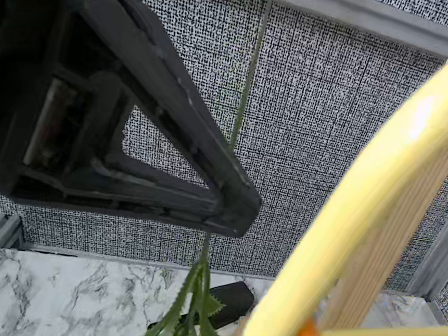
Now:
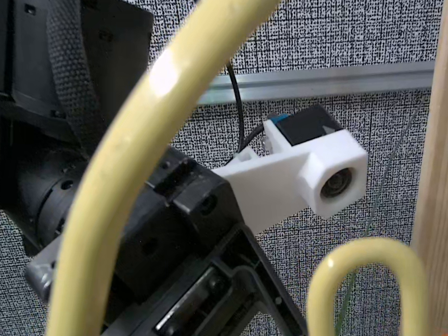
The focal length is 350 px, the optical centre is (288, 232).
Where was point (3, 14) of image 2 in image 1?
moved
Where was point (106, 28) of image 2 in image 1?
moved
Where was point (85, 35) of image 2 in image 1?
moved
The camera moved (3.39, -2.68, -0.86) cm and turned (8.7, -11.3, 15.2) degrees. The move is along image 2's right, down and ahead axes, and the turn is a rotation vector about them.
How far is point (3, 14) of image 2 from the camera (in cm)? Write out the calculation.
Match in image 1: it moved, so can't triangulate
Depth ≈ 13.7 cm
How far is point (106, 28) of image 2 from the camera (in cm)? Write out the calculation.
Match in image 1: it moved, so can't triangulate
Depth ≈ 14.1 cm
